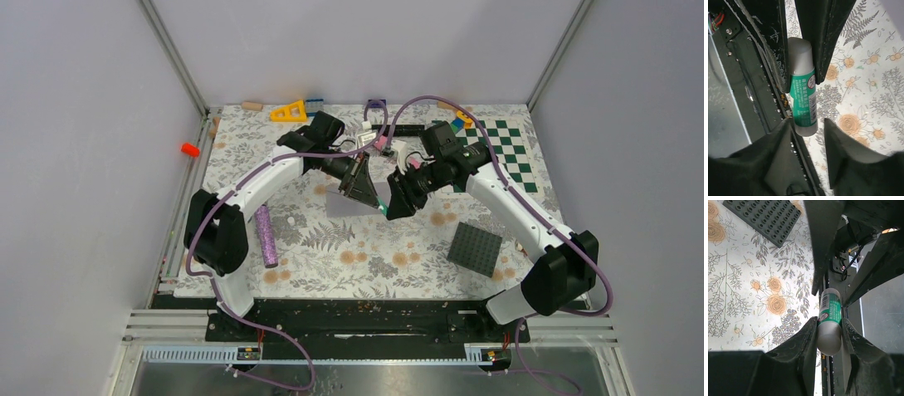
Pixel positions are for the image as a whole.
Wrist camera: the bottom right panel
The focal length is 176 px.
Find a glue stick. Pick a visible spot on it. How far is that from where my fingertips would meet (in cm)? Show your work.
Where the fingertips would meet: pixel (829, 322), depth ≈ 14.9 cm
Glue stick: pixel (829, 310), depth ≈ 14.2 cm
Forward = object depth − fingertip depth = 14.2 − 14.9 = -0.7 cm
Right of the fingertips ≈ 0.0 cm
Down from the fingertips ≈ -1.0 cm
Distance = √(forward² + right² + down²) = √((-0.7)² + 0.0² + (-1.0)²) = 1.2 cm
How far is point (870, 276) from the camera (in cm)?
13.5
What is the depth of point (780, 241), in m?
0.382
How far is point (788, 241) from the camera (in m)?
0.410
